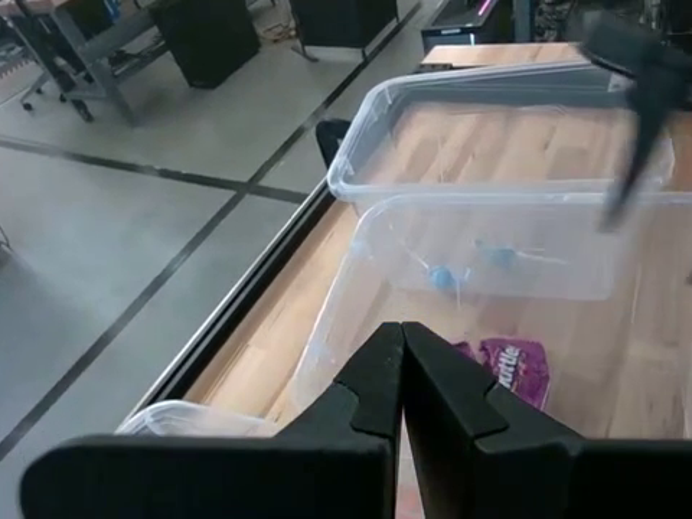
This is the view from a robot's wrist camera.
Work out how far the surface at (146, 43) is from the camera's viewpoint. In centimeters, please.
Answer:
393.8 centimeters
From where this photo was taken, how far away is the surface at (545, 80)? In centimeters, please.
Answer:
47.3 centimeters
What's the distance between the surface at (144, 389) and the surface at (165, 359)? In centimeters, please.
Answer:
12.5 centimeters
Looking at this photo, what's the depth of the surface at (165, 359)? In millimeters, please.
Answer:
1741 millimeters
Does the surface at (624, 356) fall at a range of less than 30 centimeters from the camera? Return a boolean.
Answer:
False
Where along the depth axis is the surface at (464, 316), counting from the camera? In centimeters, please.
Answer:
44.5 centimeters
